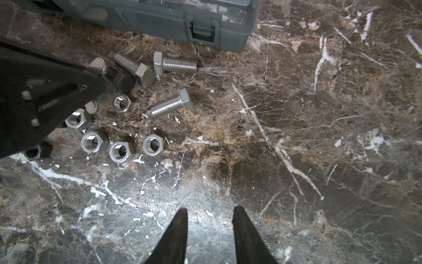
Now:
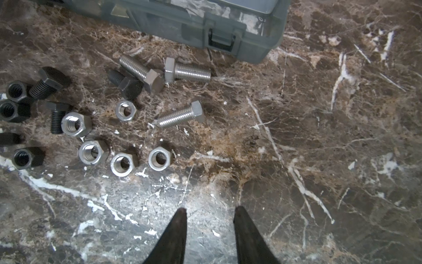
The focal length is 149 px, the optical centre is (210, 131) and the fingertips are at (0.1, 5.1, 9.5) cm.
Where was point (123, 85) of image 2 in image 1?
[117, 80]
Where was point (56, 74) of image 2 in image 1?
[59, 75]
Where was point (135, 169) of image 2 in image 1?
[131, 157]
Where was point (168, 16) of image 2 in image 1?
[153, 13]
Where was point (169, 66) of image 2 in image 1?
[157, 59]
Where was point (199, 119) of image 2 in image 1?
[187, 107]
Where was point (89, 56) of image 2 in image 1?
[87, 57]
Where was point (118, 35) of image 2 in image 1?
[112, 36]
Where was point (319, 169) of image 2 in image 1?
[306, 148]
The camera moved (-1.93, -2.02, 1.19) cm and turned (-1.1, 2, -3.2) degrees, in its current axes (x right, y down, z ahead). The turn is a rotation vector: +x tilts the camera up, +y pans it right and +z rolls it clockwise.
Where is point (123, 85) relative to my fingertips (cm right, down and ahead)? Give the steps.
Match in image 1: (117, 80)
Lens distortion: small
Corrected for the turn = (117, 80) rotated by (1.1, -2, 3.2) degrees = (112, 70)
Shift in y = 70 - 85 = -15 px
Pixels from centre = 70 - 131 = -61 px
Depth = (focal length × move down - pixels from centre × move ahead) / shift = (149 × (-2.02) - (-61) × 1.19) / (-15) = (-300.98 - (-72.59)) / (-15) = -228.39 / (-15) = 15.2 cm
Right of the camera ≈ -8.9 cm
Down from the camera ≈ -4.3 cm
From the fingertips = (right, down, depth) - fingertips = (-8.9, -4.3, 15.2) - (0.1, 5.1, 9.5) = (-9.0, -9.4, 5.7) cm
Between the fingers? no
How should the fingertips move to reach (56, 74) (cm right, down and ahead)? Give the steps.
Match in image 1: (59, 75)
Lens distortion: small
Corrected for the turn = (59, 75) rotated by (1.1, -2, 3.2) degrees = (50, 61)
Shift in y = 61 - 74 = -13 px
Pixels from centre = 61 - 131 = -70 px
Depth = (focal length × move down - pixels from centre × move ahead) / shift = (149 × (-2.02) - (-70) × 1.19) / (-13) = (-300.98 - (-83.3)) / (-13) = -217.68 / (-13) = 16.7 cm
Right of the camera ≈ -17.3 cm
Down from the camera ≈ -6.0 cm
From the fingertips = (right, down, depth) - fingertips = (-17.3, -6.0, 16.7) - (0.1, 5.1, 9.5) = (-17.4, -11.1, 7.2) cm
Between the fingers? no
